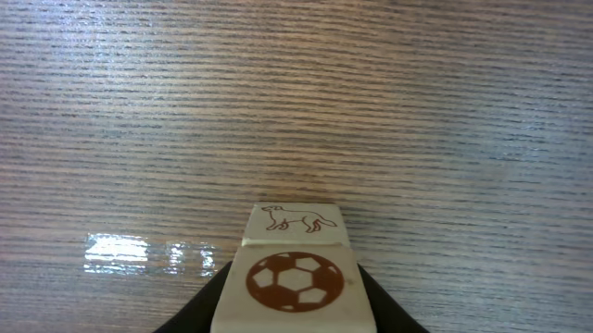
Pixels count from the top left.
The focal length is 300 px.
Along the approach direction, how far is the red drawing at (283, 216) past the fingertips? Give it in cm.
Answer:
1.4 cm
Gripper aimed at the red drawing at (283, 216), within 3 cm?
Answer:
yes
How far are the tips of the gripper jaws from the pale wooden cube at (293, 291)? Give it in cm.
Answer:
2.5 cm
